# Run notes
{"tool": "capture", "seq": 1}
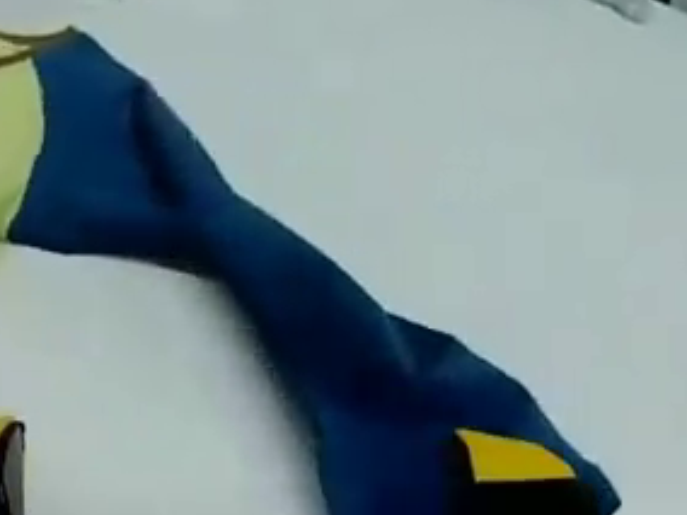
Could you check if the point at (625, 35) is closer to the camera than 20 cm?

no

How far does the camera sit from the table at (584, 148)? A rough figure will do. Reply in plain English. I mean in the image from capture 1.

The range from the camera to the table at (584, 148) is 33 cm.

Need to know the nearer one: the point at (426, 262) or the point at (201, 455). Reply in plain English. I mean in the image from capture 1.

Of the point at (426, 262) and the point at (201, 455), the camera is closer to the point at (201, 455).

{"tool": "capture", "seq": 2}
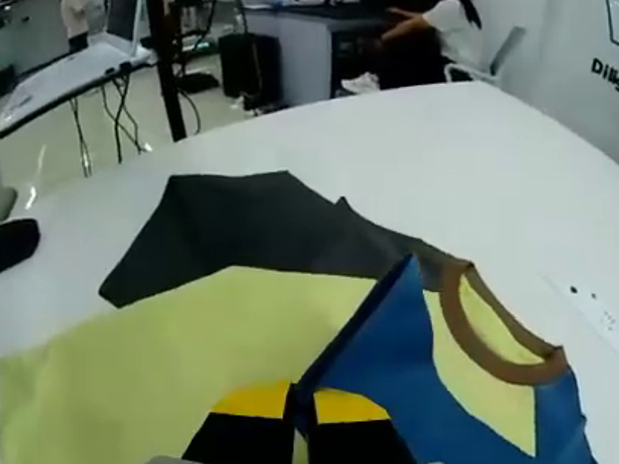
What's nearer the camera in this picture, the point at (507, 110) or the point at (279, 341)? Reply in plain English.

Weighing the point at (507, 110) against the point at (279, 341) for camera distance, the nearer is the point at (279, 341).

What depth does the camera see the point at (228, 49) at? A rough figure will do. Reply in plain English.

From the viewpoint of this photo, the point at (228, 49) is 211 cm away.

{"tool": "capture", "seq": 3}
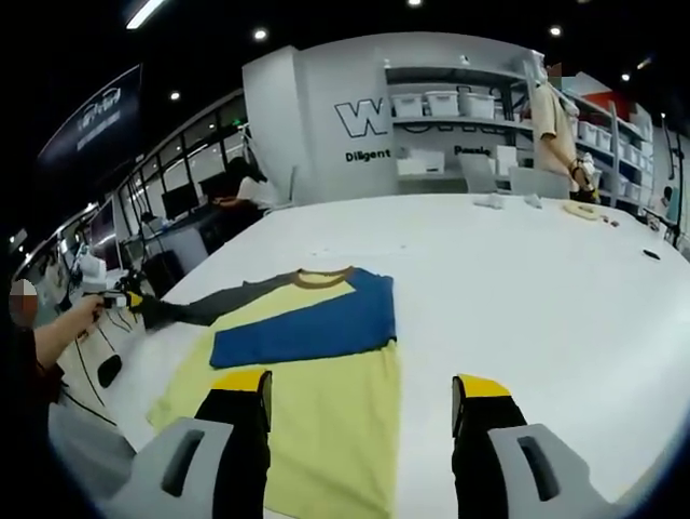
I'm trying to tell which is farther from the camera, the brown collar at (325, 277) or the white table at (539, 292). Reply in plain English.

Comparing how far the brown collar at (325, 277) and the white table at (539, 292) are from the camera, the farther is the brown collar.

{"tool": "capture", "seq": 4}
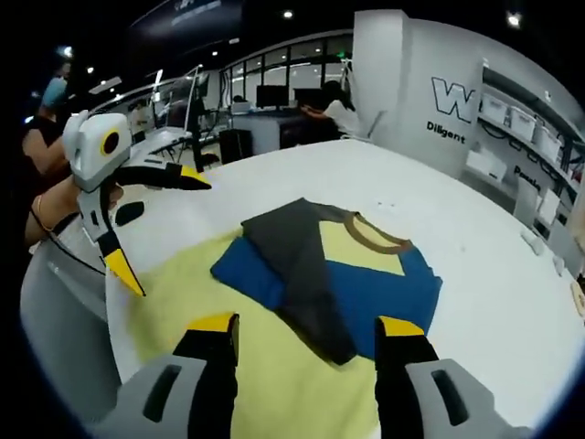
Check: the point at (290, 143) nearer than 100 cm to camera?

no

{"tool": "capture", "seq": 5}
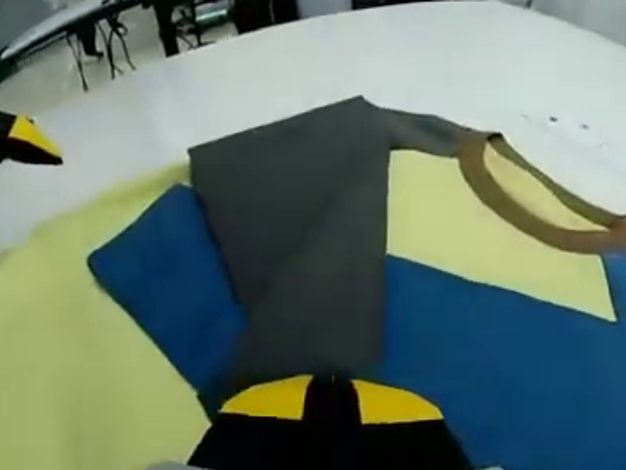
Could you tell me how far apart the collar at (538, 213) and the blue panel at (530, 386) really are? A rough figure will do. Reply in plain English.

The vector from the collar at (538, 213) to the blue panel at (530, 386) has a length of 11 cm.

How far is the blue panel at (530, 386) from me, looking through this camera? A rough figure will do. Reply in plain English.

The depth of the blue panel at (530, 386) is 12 cm.

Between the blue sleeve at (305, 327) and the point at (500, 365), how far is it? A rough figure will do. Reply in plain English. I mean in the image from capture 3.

Measured point to point, the point at (500, 365) and the blue sleeve at (305, 327) are 29 cm apart.

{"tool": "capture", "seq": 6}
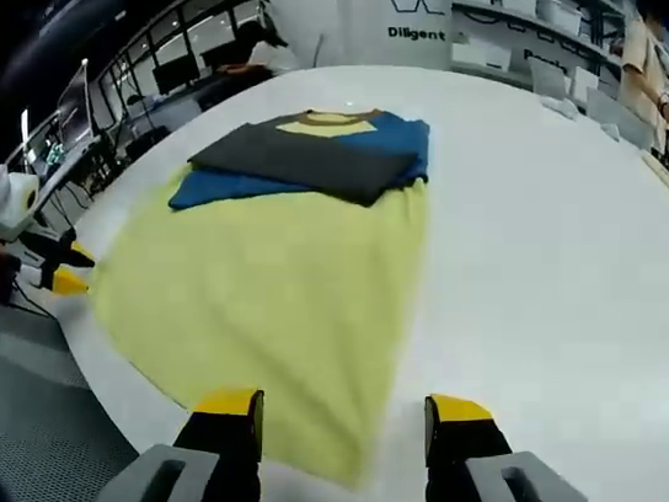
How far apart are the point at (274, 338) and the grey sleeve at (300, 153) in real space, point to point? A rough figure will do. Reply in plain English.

Going straight from the point at (274, 338) to the grey sleeve at (300, 153) covers 23 cm.

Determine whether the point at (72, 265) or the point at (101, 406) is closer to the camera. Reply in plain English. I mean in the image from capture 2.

Of the point at (72, 265) and the point at (101, 406), the camera is closer to the point at (101, 406).

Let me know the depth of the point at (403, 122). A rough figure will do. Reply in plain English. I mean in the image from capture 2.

The range from the camera to the point at (403, 122) is 49 cm.

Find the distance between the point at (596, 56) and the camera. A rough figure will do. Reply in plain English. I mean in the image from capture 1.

The z-distance from the camera to the point at (596, 56) is 47 cm.

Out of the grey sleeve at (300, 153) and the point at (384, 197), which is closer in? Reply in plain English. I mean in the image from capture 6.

Between the grey sleeve at (300, 153) and the point at (384, 197), the lens is nearest to the point at (384, 197).

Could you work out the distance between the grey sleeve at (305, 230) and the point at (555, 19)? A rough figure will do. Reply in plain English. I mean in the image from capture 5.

The real-world distance between the grey sleeve at (305, 230) and the point at (555, 19) is approximately 90 cm.

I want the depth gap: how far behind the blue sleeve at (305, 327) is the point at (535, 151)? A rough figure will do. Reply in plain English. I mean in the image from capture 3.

The front-to-back separation from the blue sleeve at (305, 327) back to the point at (535, 151) is 116 cm.

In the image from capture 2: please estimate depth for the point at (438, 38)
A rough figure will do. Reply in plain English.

Seen from the camera, the point at (438, 38) lies at a depth of 149 cm.

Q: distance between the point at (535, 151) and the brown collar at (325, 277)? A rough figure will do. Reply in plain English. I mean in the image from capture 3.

The real-world distance between the point at (535, 151) and the brown collar at (325, 277) is approximately 242 cm.

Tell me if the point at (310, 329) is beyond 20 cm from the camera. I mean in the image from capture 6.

no

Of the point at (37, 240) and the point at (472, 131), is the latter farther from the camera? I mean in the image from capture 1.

yes

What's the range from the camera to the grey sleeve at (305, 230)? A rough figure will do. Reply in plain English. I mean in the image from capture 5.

Relative to the camera, the grey sleeve at (305, 230) sits at a depth of 19 cm.

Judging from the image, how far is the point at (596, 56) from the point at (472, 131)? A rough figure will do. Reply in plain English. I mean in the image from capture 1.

The segment joining the point at (596, 56) and the point at (472, 131) has a length of 27 cm.

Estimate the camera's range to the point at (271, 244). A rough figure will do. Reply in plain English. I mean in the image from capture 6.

From where the picture was taken, the point at (271, 244) is about 20 cm away.

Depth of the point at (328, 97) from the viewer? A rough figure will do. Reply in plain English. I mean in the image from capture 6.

Along the camera's viewing axis, the point at (328, 97) is 50 cm out.

